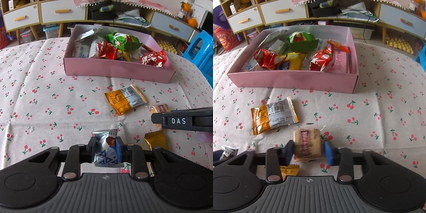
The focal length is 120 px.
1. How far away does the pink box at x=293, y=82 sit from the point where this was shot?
19.9 cm
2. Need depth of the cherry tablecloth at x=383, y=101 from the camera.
19.6 cm
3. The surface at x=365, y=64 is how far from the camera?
24.7 cm
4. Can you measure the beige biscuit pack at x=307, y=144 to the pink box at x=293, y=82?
10.7 cm
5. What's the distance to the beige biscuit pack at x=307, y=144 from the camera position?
14.4 cm
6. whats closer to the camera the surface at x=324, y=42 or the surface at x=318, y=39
the surface at x=318, y=39
